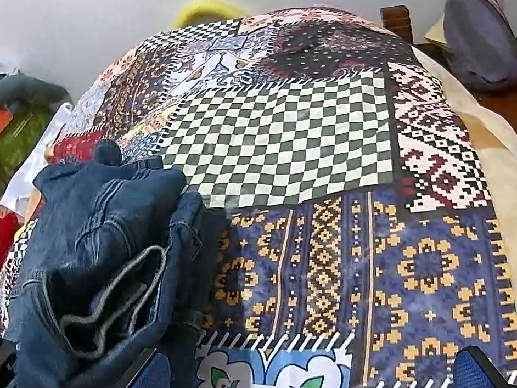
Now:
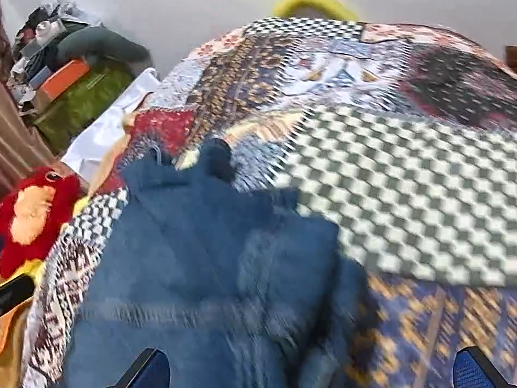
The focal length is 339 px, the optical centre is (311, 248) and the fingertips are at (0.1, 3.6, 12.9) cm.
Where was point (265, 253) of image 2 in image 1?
[113, 188]
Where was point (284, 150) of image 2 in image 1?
[160, 137]
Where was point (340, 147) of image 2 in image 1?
[205, 123]
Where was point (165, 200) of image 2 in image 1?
[61, 185]
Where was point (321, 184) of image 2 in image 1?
[189, 154]
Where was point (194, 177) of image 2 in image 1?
[80, 165]
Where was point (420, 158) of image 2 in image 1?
[272, 114]
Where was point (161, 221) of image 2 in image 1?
[57, 201]
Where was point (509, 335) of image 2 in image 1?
[354, 230]
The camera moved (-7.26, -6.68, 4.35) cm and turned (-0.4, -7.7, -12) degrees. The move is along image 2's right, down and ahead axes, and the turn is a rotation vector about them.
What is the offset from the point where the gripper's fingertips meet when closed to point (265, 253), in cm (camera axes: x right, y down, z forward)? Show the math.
Match in image 1: (113, 188)
Lens distortion: too large to triangulate
Depth: about 19.3 cm
Right of the camera = (x - centre x) * depth / focal length = (265 - 311) * 19.3 / 339 = -2.6 cm
Down from the camera = (y - centre y) * depth / focal length = (253 - 248) * 19.3 / 339 = 0.3 cm
Offset = (right, down, depth) - fingertips = (-2.6, 0.3, 19.3) - (0.1, 3.6, 12.9) = (-2.7, -3.3, 6.4) cm
If I closed now, would that point be between the fingertips? no
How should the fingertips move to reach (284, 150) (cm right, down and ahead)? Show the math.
Match in image 1: (160, 137)
Lens distortion: too large to triangulate
Depth: about 34.6 cm
Right of the camera: about -2.9 cm
Down from the camera: about -10.4 cm
Offset = (right, down, depth) - fingertips = (-2.9, -10.4, 34.6) - (0.1, 3.6, 12.9) = (-3.0, -14.0, 21.7) cm
If I closed now, would that point be between the fingertips? no
